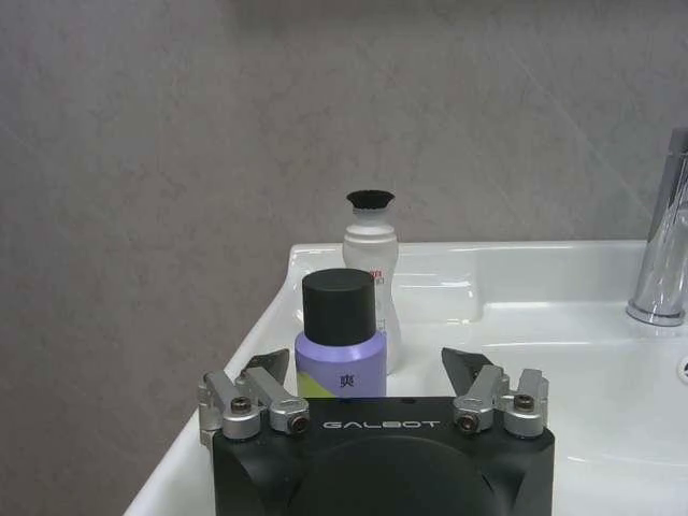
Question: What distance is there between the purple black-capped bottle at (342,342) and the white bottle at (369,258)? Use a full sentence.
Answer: The distance from the purple black-capped bottle at (342,342) to the white bottle at (369,258) is 13.6 centimeters.

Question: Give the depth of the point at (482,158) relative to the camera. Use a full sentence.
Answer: From the lens, the point at (482,158) is about 46.9 centimeters away.

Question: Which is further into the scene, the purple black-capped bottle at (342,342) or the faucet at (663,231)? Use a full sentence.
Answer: In terms of distance to the camera, between the purple black-capped bottle at (342,342) and the faucet at (663,231) the larger belongs to the faucet.

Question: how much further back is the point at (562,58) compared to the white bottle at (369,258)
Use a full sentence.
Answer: Taking the white bottle at (369,258) as the reference, the point at (562,58) is farther away by 13.0 centimeters.

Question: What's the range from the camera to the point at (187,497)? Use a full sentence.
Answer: The range from the camera to the point at (187,497) is 17.5 centimeters.

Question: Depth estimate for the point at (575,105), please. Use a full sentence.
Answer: The distance from the camera to the point at (575,105) comes out to 44.9 centimeters.

